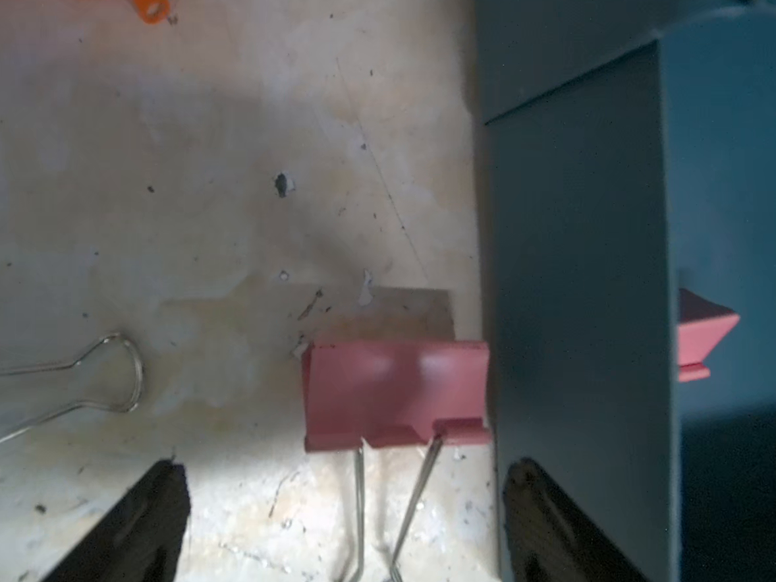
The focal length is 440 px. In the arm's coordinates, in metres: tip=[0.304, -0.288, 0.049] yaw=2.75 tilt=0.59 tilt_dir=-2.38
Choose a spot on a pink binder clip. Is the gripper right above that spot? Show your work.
Pink binder clip: pixel (395, 394)
Going straight down, the gripper lands at: (336, 445)
Offset right in the image ≈ 0.016 m
Offset up in the image ≈ 0.011 m
Image right, in the arm's axes = (cos(yaw), sin(yaw)) = (cos(2.75), sin(2.75)) = (-0.924, 0.382)
Image up, in the arm's axes = (-sin(yaw), cos(yaw)) = (-0.382, -0.924)
Move = offset right × image right + offset up × image up = 0.016 × (-0.924, 0.382) + 0.011 × (-0.382, -0.924) = (-0.019, -0.004) m
New position = tip + move = (0.304, -0.288) + (-0.019, -0.004) = (0.285, -0.292) m
Length of the move = √((-0.019)² + (-0.004)²) = 0.019 m
Lined up (within 0.02 m)? 0.019 < 0.02, so yes
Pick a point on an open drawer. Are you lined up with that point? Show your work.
Open drawer: pixel (576, 256)
Going straight down, the gripper lands at: (336, 445)
Offset right in the image ≈ 0.052 m
Offset up in the image ≈ 0.044 m
Image right, in the arm's axes = (cos(yaw), sin(yaw)) = (cos(2.75), sin(2.75)) = (-0.924, 0.382)
Image up, in the arm's axes = (-sin(yaw), cos(yaw)) = (-0.382, -0.924)
Move = offset right × image right + offset up × image up = 0.052 × (-0.924, 0.382) + 0.044 × (-0.382, -0.924) = (-0.065, -0.021) m
New position = tip + move = (0.304, -0.288) + (-0.065, -0.021) = (0.239, -0.309) m
Length of the move = √((-0.065)² + (-0.021)²) = 0.068 m
Lined up (within 0.02 m)? 0.068 ≥ 0.02, so no
